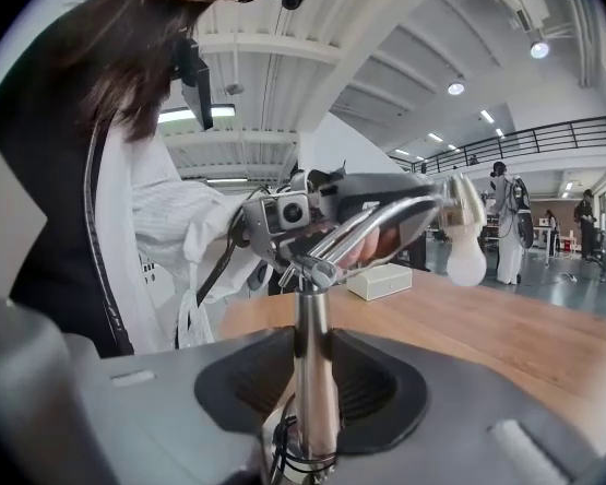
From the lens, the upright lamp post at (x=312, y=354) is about 9.9 centimetres away.
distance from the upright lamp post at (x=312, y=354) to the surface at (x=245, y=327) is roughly 43.4 centimetres
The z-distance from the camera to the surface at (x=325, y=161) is 312.2 centimetres.
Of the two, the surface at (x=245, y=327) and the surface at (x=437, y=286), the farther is the surface at (x=437, y=286).
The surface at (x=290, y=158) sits 373.7 centimetres from the camera.
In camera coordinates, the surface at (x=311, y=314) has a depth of 10.2 centimetres.
